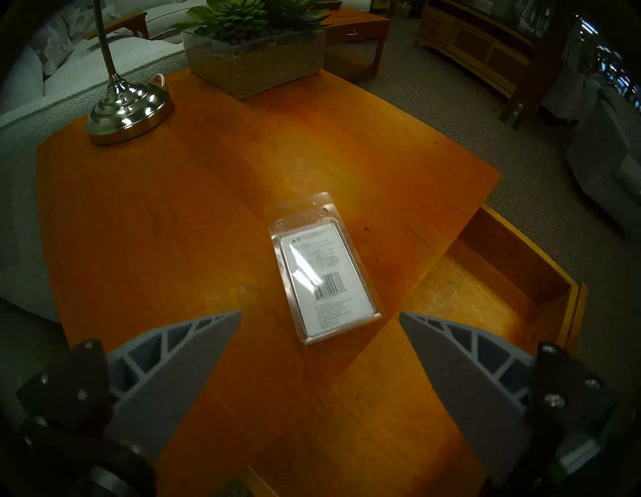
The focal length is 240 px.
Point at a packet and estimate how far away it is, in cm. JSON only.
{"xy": [324, 273], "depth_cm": 21.4}
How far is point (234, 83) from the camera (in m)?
0.361
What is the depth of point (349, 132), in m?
0.358
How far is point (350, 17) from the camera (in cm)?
137.2
